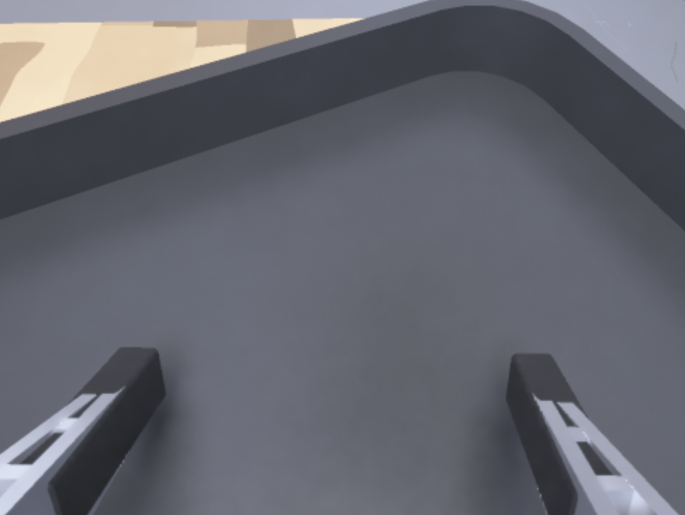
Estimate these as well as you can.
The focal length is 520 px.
Along the camera's viewing axis, the tray at (378, 322) is 0.14 m out.
From where the picture was taken, point (234, 158) is about 0.18 m away.
Of point (303, 330) and point (251, 79), the camera is farther from point (251, 79).
Looking at point (323, 0) and point (371, 459), the one further back is point (323, 0).
Point (358, 116) appears at a camera distance of 0.19 m.
The direct distance between the tray at (378, 322) and point (251, 79) works out to 0.09 m.
Point (358, 116) and point (371, 459) are 0.12 m apart.
Going straight from point (303, 330) to point (323, 0) covers 0.17 m.
